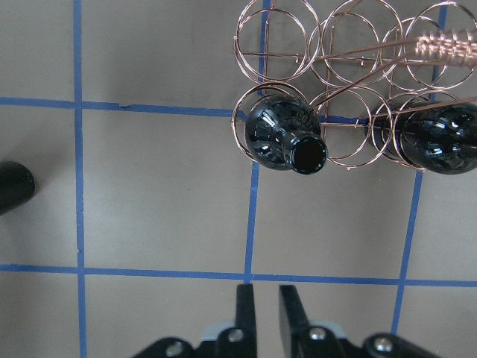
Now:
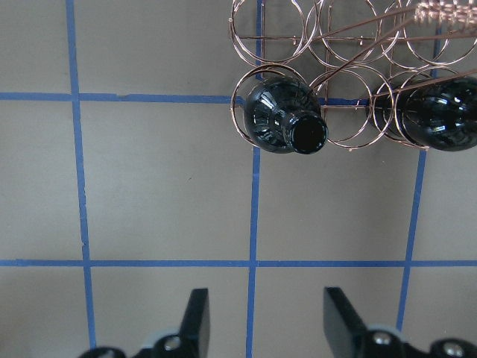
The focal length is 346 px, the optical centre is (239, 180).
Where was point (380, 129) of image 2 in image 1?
[378, 149]
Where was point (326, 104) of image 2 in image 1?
[326, 121]
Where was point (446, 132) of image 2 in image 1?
[442, 155]
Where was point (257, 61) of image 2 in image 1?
[259, 78]
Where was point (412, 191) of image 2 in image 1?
[408, 210]
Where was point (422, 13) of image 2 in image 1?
[423, 46]
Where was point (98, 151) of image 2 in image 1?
[98, 158]
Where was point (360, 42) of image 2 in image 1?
[361, 63]
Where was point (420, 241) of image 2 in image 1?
[415, 260]
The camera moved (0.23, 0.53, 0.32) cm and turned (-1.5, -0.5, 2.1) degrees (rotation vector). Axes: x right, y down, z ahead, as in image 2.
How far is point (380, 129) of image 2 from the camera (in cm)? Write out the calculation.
Same point in image 1: (378, 149)
Lens distortion: small
With the camera's turn undone = (378, 149) rotated by (1.5, 0.5, -2.1) degrees = (381, 135)
Disparity in y = 135 - 129 = 6 px, too small to triangulate
Estimated depth ≈ 42.8 cm
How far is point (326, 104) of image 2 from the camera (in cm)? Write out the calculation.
Same point in image 1: (326, 121)
Lens distortion: small
With the camera's turn undone = (326, 121) rotated by (1.5, 0.5, -2.1) degrees = (327, 108)
Disparity in y = 108 - 104 = 4 px, too small to triangulate
Estimated depth ≈ 46.3 cm
